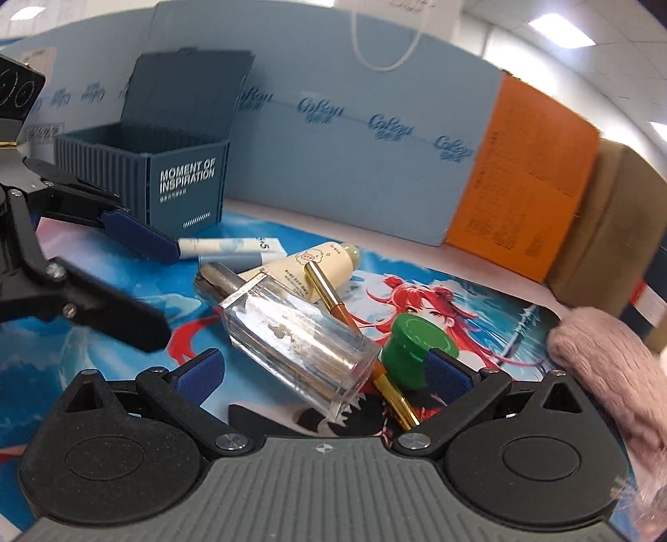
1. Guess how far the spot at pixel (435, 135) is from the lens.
The depth is 0.346m.
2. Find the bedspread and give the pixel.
I can't tell, because I don't see any bedspread.
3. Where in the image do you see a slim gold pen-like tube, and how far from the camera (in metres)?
(329, 296), 0.216m
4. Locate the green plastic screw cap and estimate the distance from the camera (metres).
(411, 342), 0.178m
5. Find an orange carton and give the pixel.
(525, 179)
